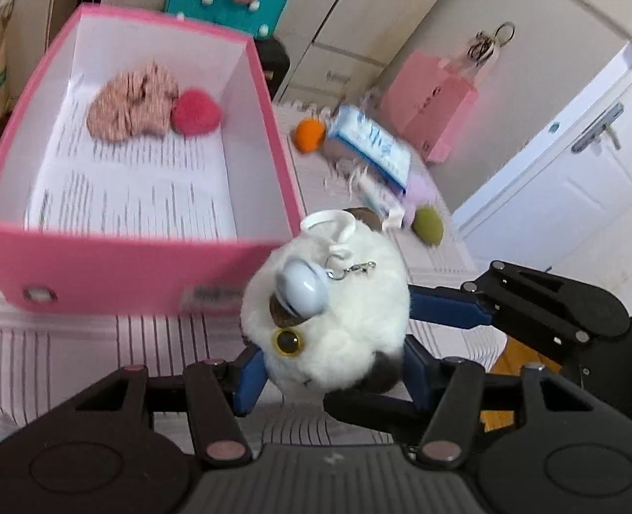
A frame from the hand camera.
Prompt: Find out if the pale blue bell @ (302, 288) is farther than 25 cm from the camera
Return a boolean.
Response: false

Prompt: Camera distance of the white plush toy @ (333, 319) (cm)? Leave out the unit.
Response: 13.5

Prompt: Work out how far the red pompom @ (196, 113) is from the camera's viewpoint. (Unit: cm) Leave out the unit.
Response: 36.6

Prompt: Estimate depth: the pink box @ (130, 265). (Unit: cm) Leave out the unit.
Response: 19.3

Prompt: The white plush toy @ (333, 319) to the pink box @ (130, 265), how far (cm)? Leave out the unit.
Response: 12.8

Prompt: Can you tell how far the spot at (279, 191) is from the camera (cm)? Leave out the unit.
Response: 26.3

